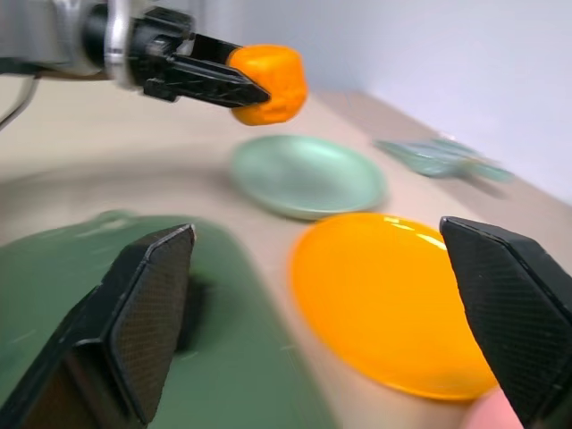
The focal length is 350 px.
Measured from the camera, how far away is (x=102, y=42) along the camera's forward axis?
0.784 feet

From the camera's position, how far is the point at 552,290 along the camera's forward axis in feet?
0.203

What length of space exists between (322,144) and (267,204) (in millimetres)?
180

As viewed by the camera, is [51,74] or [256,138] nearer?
[51,74]

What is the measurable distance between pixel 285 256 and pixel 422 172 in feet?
0.984

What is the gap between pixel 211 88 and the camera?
24.7 centimetres

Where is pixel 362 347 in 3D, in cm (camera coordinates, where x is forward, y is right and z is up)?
(25.2, 5.7, -9.6)

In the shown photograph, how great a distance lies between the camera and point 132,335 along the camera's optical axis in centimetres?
6.3

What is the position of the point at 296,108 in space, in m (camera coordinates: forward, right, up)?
(0.277, 0.011, 0.083)

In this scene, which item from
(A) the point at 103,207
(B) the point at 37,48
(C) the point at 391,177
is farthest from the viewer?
(C) the point at 391,177

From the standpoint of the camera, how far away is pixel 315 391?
8.78 inches

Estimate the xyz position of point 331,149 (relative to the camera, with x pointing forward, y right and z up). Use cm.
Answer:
(50.6, 7.0, 9.2)

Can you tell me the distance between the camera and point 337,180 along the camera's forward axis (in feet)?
1.510

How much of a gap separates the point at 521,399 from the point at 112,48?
27.4 centimetres

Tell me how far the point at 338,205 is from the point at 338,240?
0.067 metres

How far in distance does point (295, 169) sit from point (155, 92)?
0.248m

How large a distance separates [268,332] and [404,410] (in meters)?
0.101

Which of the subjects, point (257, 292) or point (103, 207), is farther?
point (103, 207)

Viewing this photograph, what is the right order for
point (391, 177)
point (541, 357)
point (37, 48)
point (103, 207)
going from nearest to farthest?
point (541, 357) < point (37, 48) < point (103, 207) < point (391, 177)

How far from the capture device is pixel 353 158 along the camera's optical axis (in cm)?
48.7

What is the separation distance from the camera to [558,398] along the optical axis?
61 millimetres

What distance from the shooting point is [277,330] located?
0.258 meters

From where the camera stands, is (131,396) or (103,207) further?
(103,207)
